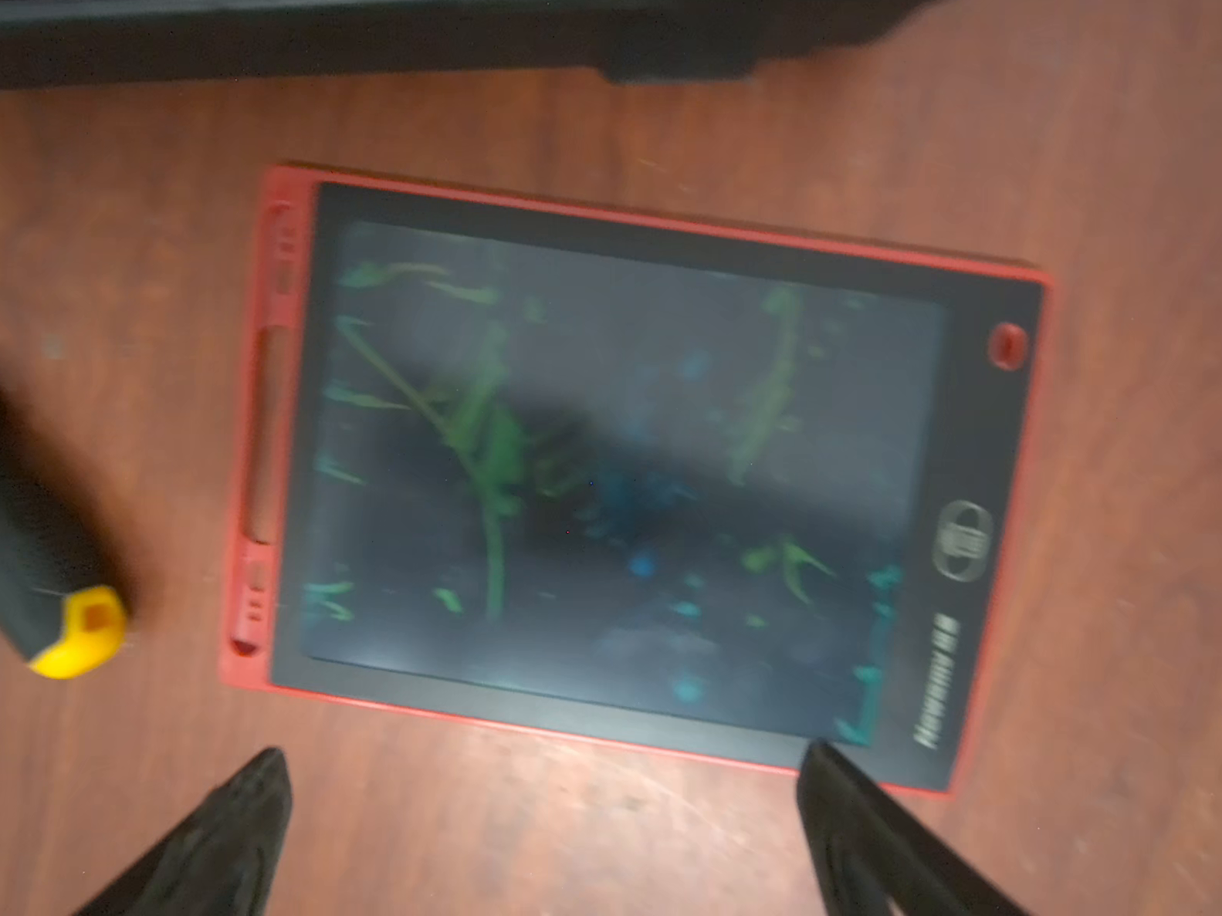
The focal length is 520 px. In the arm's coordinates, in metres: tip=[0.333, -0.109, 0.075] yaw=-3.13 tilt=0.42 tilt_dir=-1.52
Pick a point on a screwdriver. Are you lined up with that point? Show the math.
Screwdriver: at (32, 566)
Where the gripper would land: (554, 637)
Offset right in the image: about -0.142 m
Offset up in the image: about 0.025 m
Image right, in the arm's axes = (cos(yaw), sin(yaw)) = (cos(-3.13), sin(-3.13)) = (-1.000, -0.012)
Image up, in the arm's axes = (-sin(yaw), cos(yaw)) = (0.012, -1.000)
Move = offset right * image right + offset up * image up = -0.142 * (-1.000, -0.012) + 0.025 * (0.012, -1.000) = (0.142, -0.023) m
Goal = tip + move = (0.333, -0.109) + (0.142, -0.023) = (0.475, -0.132) m
Length of the move = sqrt(0.142^2 + (-0.023)^2) = 0.144 m
Lined up (within 0.02 m)? 0.144 >= 0.02, so no
